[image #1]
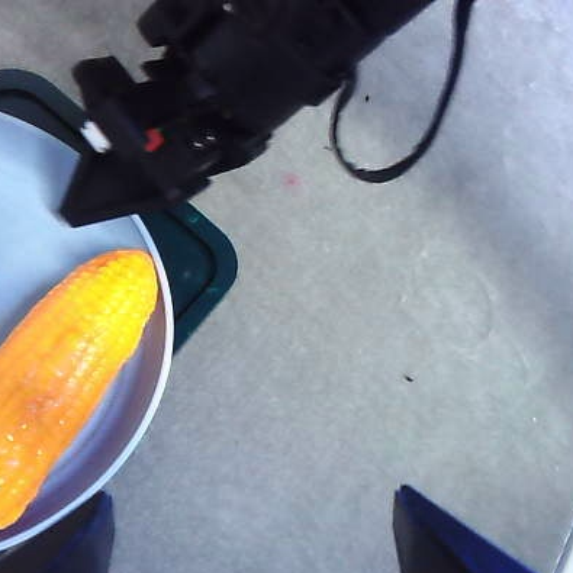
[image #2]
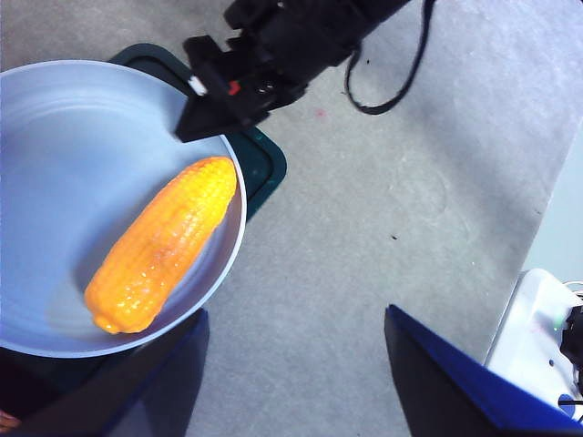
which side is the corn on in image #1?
Left

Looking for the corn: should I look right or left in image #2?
Left

